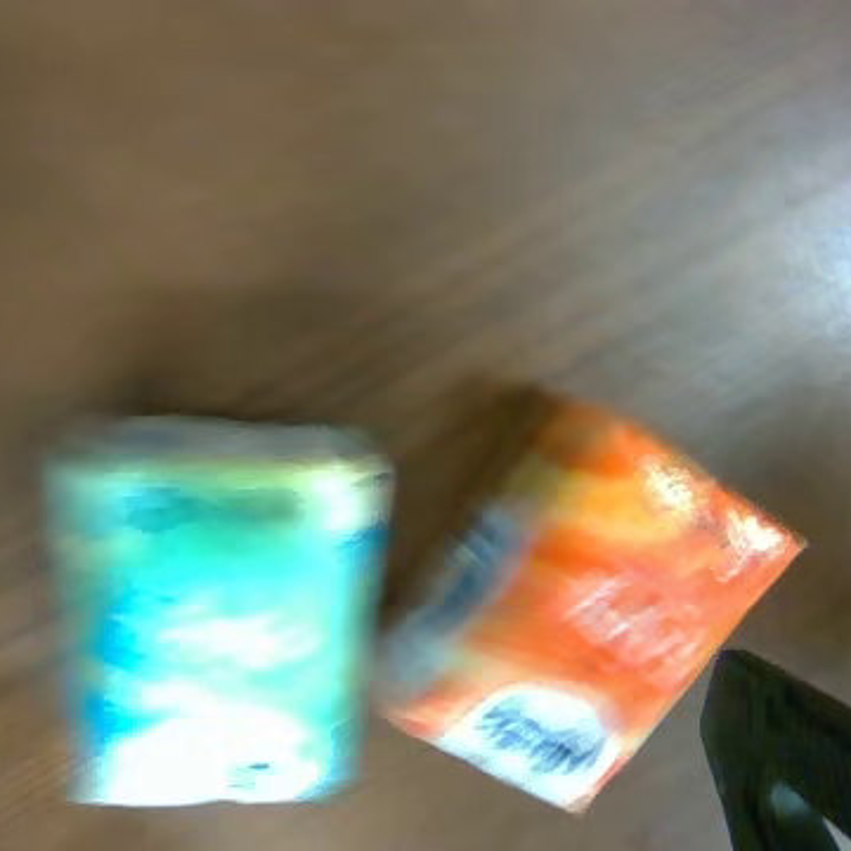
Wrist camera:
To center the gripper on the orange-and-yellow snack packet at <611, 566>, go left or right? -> Right
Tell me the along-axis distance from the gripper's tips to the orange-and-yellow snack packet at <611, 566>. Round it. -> 5 centimeters
